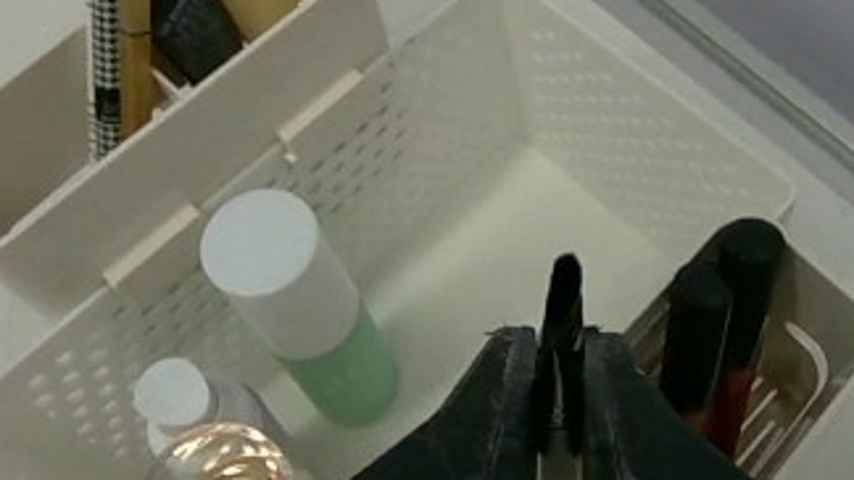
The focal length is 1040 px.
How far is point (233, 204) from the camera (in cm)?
26.3
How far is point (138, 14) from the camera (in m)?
0.261
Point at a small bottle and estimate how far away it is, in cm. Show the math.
Position in the image: (270, 259)
Endpoints: (264, 342), (347, 272)
Span in pixels = sqrt((347 - 264)^2 + (342 - 272)^2) = 109 px
True span ≈ 2.8 cm
Distance from the camera = focal length * true span / span in pixels = 1040 * 2.8 / 109 = 26.7 cm
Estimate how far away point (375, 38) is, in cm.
29.9
